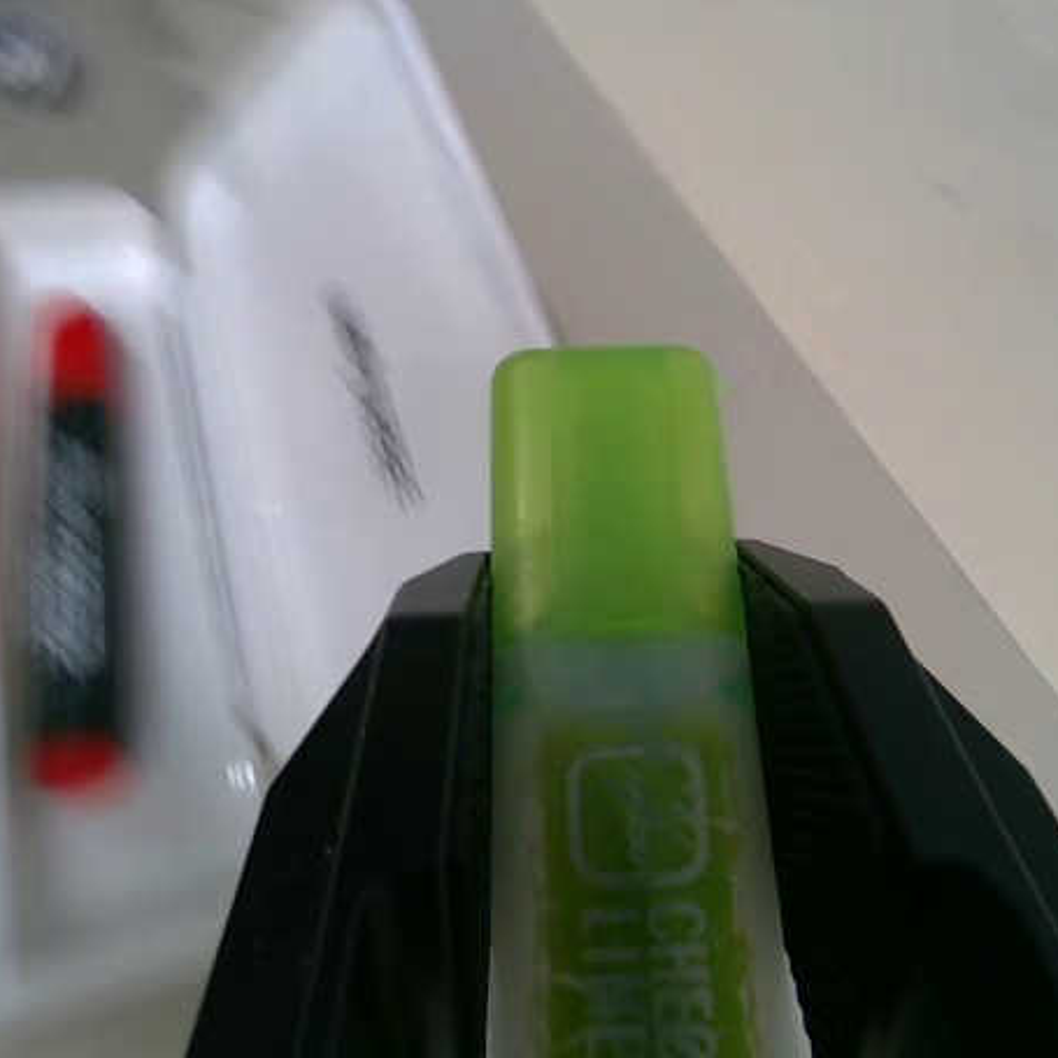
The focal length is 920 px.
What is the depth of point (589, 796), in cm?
7.6
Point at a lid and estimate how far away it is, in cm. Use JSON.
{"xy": [342, 331], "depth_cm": 22.6}
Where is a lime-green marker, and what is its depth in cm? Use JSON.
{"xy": [635, 901], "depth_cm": 7.2}
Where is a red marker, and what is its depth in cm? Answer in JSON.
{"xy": [77, 698], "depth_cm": 19.1}
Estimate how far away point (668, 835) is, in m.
0.074
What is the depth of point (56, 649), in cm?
19.6
